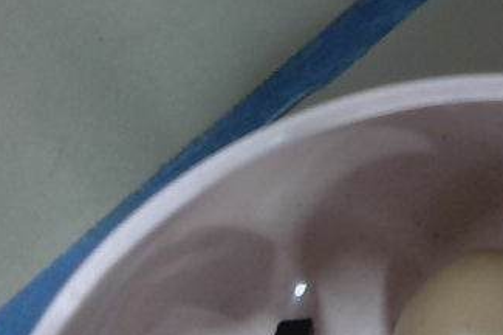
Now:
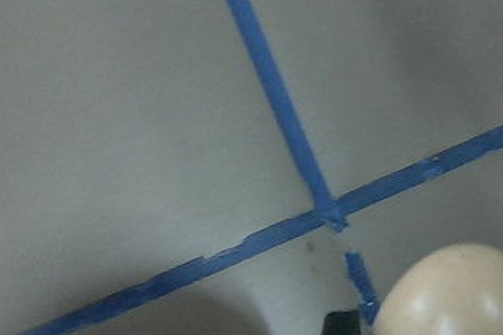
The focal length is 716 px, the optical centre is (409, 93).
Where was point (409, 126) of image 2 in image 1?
out of view
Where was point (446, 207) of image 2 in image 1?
out of view
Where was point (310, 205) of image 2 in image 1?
out of view
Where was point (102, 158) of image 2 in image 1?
out of view
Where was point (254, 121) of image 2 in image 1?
out of view
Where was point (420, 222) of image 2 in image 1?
out of view
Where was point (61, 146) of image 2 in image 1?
out of view
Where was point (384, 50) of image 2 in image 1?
out of view
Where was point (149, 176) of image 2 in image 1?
out of view
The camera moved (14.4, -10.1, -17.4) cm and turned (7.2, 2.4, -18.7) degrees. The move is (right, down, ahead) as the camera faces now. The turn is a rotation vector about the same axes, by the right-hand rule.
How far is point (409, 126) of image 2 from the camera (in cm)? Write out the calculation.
Match in image 1: out of view, so can't triangulate
Depth ≈ 34.4 cm
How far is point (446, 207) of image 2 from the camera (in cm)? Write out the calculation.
Match in image 1: out of view, so can't triangulate
Depth ≈ 34.5 cm
